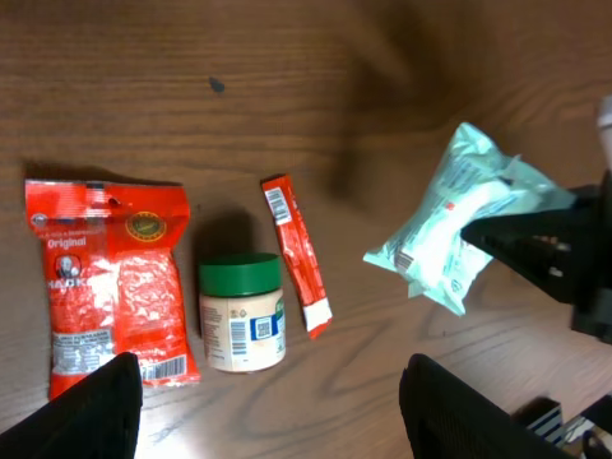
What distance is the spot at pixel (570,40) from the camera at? 24.4 inches
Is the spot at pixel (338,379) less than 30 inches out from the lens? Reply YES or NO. YES
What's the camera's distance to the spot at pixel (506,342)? 22.7 inches
